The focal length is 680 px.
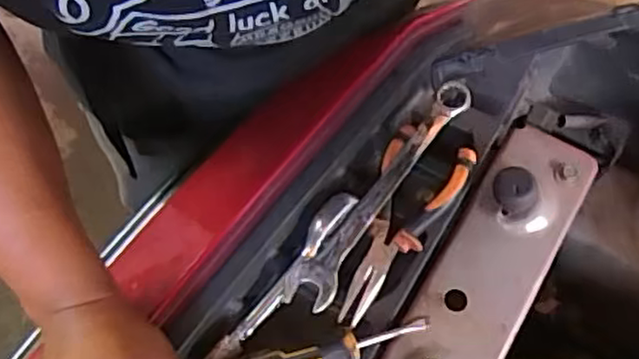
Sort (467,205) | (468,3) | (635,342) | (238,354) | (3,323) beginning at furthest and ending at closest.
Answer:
(3,323) > (635,342) > (468,3) > (467,205) > (238,354)

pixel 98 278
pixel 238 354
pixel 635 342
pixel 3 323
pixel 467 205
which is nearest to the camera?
pixel 98 278

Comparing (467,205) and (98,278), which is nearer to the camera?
(98,278)

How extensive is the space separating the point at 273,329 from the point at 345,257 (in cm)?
7.0

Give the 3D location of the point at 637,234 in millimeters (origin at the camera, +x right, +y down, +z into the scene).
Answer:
(294, 51, 630)

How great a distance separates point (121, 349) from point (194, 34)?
0.615 ft

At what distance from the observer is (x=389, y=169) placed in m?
0.50

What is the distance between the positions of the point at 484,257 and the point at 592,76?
21.5 centimetres

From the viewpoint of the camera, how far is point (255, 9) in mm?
401

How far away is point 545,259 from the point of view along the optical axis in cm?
48.0

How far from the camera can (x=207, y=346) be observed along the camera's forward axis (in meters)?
0.45

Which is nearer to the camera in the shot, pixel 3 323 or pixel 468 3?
pixel 468 3

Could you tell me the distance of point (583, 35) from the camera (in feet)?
1.72

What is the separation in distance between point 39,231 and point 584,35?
412 mm

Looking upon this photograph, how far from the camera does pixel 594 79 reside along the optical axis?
58.8 centimetres

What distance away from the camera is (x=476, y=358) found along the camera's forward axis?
17.73 inches

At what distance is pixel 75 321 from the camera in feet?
1.32

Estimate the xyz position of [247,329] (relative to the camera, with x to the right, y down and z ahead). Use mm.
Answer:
(-48, 100, 455)

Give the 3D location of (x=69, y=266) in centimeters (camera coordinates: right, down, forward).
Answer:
(-14.6, 5.1, 39.7)

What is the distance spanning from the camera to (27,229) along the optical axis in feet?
1.26

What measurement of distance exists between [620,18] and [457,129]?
0.489 ft

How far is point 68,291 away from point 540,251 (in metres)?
0.32

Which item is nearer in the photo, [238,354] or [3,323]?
[238,354]
